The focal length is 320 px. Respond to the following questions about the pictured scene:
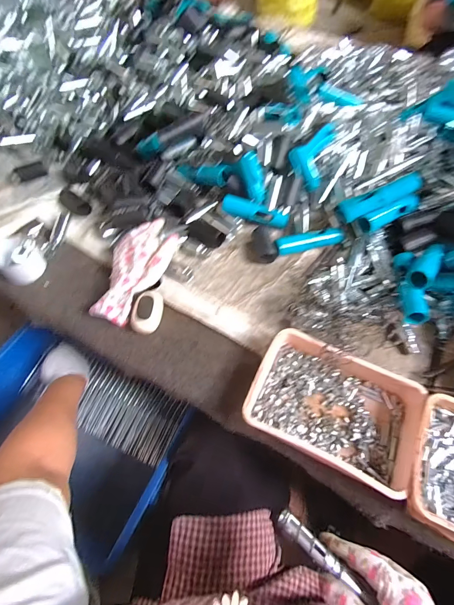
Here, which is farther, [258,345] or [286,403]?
[258,345]

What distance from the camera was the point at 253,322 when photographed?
49.8 cm

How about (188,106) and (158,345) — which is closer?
(158,345)

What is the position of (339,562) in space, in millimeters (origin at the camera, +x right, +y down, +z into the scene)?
(112, 256, 315)

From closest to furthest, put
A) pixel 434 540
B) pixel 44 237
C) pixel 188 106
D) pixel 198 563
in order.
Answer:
pixel 434 540
pixel 198 563
pixel 44 237
pixel 188 106

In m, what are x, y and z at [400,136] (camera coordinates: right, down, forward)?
(0.331, -0.317, 0.608)

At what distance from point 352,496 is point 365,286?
0.977ft

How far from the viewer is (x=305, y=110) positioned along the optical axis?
62.0cm

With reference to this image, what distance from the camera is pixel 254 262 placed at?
565mm

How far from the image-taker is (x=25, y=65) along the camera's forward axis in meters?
0.865

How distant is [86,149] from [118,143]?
69 mm

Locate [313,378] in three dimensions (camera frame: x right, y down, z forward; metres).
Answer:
(0.120, 0.106, 0.442)

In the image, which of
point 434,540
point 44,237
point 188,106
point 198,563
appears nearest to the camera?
point 434,540

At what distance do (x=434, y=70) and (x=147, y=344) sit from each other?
98.1 centimetres

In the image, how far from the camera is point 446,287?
19.43 inches

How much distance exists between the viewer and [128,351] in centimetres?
47.8

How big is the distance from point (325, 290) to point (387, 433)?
21.6 centimetres

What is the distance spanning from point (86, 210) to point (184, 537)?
1.929 feet

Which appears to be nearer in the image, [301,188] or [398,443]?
[398,443]

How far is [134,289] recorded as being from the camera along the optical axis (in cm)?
48.1

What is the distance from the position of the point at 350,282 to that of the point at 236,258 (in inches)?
7.73

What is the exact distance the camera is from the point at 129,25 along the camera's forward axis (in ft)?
2.958

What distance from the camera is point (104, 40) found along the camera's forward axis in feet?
2.925
